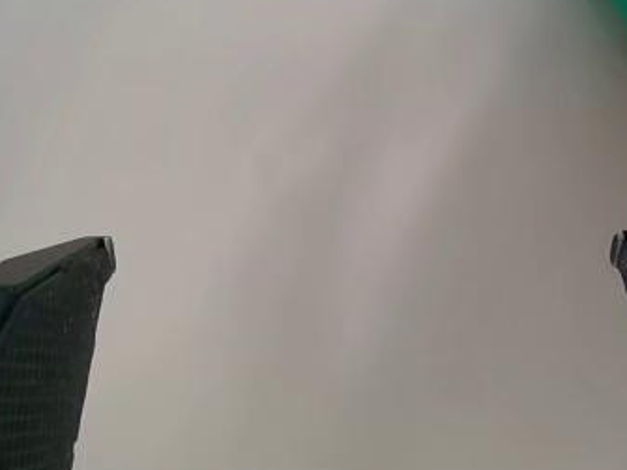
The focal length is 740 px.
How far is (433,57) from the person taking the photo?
0.23m

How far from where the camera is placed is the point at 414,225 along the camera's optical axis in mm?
200

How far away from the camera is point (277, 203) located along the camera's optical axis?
20.8 cm

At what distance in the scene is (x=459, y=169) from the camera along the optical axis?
20.7cm

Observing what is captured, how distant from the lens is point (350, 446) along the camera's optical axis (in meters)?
0.17

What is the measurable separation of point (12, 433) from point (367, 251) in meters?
0.13

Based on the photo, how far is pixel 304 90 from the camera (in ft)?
0.75

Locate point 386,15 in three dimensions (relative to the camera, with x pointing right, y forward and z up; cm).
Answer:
(2.4, 24.1, 7.3)

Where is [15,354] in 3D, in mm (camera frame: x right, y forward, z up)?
(-29, 72, -11)

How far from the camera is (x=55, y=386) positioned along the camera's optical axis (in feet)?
0.27

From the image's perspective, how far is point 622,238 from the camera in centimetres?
10.3

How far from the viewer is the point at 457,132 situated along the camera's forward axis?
0.21 meters

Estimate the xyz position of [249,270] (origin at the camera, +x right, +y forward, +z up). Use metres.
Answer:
(-0.017, 0.198, -0.009)
